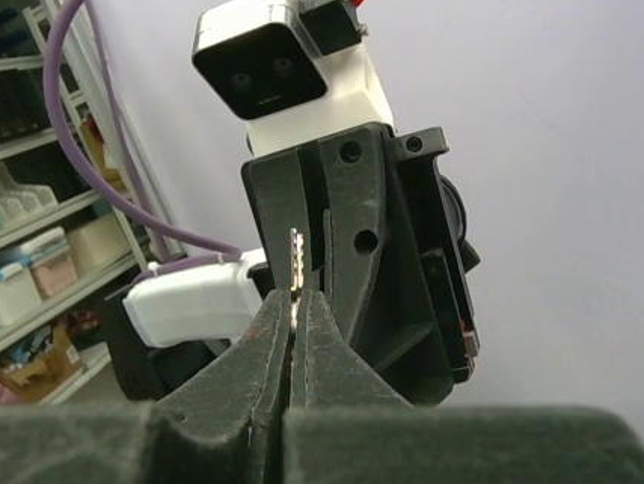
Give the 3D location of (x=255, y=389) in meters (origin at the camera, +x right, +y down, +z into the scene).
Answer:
(-0.010, 0.021, 0.086)

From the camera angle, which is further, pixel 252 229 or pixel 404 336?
pixel 252 229

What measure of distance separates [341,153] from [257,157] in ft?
0.162

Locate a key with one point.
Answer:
(297,255)

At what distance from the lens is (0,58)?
8.281 feet

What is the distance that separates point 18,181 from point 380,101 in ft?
8.640

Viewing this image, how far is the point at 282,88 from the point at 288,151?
2.8cm

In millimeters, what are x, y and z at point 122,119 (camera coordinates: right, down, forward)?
(-256, -157, 756)

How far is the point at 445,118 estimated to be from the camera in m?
0.631

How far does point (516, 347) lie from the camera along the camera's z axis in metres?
0.708

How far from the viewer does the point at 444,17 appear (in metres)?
0.592

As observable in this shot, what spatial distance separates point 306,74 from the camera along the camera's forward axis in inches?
8.71

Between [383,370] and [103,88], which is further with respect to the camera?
[103,88]

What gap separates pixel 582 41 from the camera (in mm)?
561

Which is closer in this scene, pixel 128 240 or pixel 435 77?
pixel 435 77

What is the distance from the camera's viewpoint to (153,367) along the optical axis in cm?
48.8

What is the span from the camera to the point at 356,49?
22.7 cm
